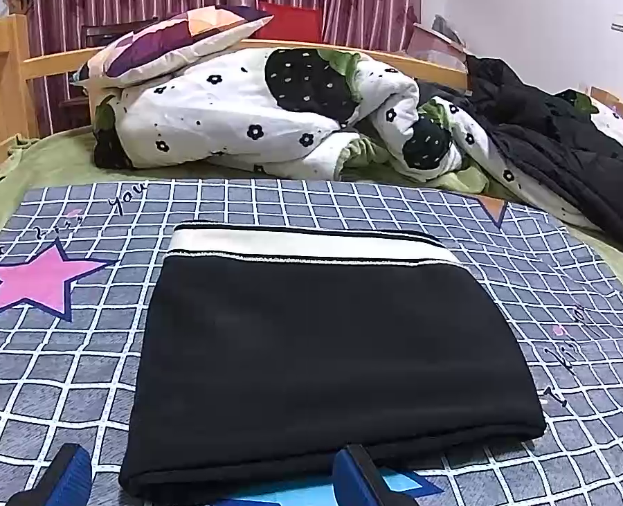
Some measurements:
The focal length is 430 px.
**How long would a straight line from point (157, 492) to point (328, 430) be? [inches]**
Around 4.5 in.

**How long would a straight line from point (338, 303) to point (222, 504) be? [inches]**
Around 7.7 in.

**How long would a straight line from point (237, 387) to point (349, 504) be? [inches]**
Around 7.6 in.

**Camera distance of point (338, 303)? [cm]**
It's 36.9 cm away.

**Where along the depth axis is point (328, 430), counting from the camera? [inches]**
Depth: 9.8 in.

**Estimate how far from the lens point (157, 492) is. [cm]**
Close to 21.8 cm.

